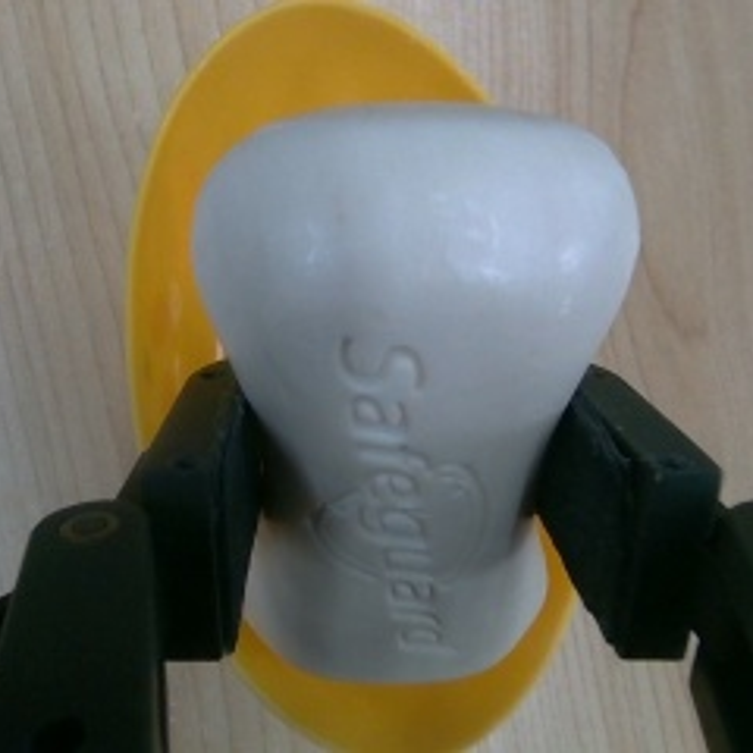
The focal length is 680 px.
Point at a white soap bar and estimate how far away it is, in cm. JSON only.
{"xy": [415, 236], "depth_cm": 6.8}
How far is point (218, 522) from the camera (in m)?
0.071
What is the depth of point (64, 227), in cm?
15.6
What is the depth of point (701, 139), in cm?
17.0
